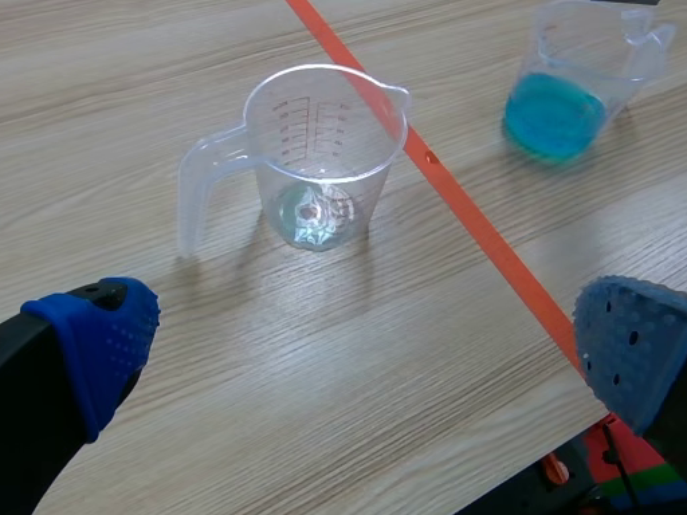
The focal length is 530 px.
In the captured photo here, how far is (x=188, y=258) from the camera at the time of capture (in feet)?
1.117

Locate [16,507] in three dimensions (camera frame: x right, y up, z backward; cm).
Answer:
(-4.9, -3.8, -7.5)

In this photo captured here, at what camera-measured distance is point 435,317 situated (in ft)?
1.116

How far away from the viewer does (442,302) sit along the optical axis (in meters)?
0.346

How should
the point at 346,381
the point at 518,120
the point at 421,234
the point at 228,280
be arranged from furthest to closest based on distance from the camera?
1. the point at 518,120
2. the point at 421,234
3. the point at 228,280
4. the point at 346,381

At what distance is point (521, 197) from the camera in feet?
1.330

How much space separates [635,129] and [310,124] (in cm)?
29.6

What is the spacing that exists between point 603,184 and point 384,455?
11.07 inches

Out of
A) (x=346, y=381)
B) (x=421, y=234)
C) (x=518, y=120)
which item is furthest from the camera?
(x=518, y=120)

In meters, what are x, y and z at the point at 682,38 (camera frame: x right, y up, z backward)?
(0.342, 0.222, -0.550)

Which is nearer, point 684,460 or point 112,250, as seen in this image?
point 684,460

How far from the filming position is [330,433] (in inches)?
11.48

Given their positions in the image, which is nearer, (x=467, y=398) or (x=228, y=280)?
(x=467, y=398)

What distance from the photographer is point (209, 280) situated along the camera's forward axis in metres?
0.333

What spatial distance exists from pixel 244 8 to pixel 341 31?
0.092 m

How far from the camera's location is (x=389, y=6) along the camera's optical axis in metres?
0.521

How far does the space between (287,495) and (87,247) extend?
0.200 m

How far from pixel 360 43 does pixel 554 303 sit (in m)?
0.287

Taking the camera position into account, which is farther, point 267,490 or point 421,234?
point 421,234

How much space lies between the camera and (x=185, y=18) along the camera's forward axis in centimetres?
47.5

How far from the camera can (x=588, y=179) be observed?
0.425m

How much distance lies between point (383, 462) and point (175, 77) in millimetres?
338

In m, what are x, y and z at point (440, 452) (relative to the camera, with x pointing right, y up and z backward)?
(0.055, -0.110, -0.294)
